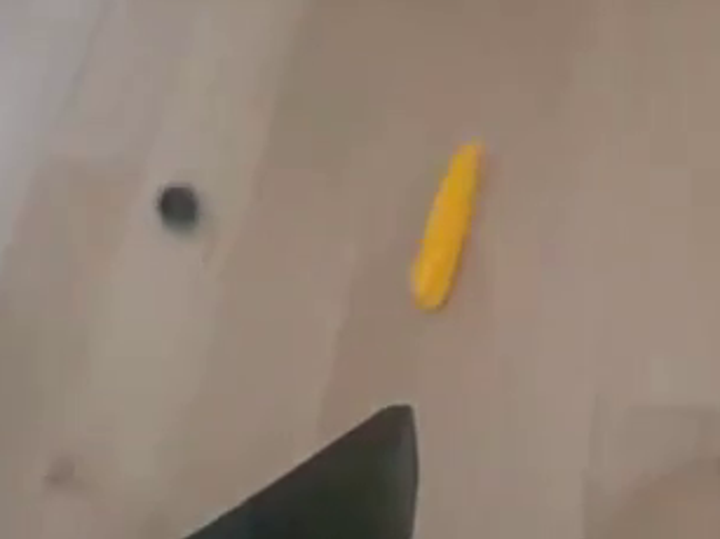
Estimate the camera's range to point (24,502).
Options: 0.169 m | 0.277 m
0.277 m
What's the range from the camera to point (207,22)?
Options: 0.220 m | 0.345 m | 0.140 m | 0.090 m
0.345 m
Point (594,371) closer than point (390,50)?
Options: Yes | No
Yes
